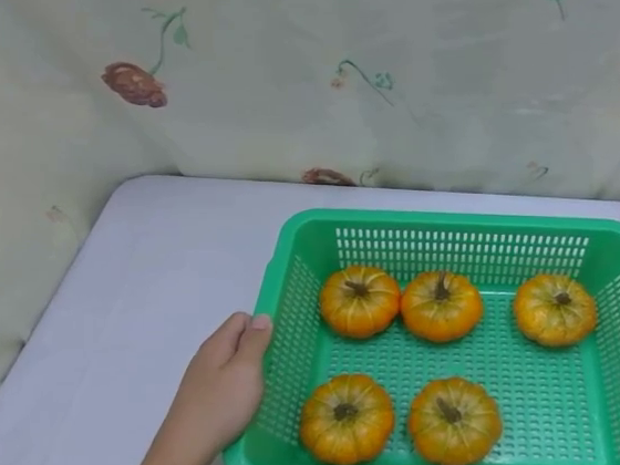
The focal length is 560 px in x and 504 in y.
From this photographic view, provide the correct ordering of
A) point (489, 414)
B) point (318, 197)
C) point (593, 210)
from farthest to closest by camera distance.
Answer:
point (318, 197), point (593, 210), point (489, 414)

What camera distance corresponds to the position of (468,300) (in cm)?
53.5

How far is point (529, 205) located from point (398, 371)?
0.828ft

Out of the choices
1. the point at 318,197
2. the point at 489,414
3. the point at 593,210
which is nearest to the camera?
the point at 489,414

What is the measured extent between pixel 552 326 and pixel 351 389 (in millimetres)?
192

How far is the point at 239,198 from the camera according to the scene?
0.726 meters

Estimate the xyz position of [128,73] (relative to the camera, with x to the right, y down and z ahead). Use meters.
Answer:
(-0.171, -0.171, 0.576)

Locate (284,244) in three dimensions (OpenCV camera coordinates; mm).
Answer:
(-22, 12, 541)

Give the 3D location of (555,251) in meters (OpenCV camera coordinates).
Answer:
(0.258, 0.025, 0.567)

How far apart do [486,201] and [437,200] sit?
0.058 metres

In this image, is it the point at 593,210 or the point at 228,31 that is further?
the point at 593,210

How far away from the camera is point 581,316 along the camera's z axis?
1.656 ft

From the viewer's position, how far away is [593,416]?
0.498 metres

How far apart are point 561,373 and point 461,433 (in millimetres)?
135

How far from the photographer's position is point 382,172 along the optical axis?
2.284 feet

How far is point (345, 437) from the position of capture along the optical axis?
48.1 cm

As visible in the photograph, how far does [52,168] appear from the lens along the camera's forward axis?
64.6 centimetres

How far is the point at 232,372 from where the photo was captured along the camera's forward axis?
447mm

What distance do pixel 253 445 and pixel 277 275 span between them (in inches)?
5.91

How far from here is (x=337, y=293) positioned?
56.3 centimetres

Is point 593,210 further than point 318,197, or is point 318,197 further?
point 318,197

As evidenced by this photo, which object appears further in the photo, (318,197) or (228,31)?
(318,197)

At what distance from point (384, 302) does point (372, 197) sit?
18.3 centimetres
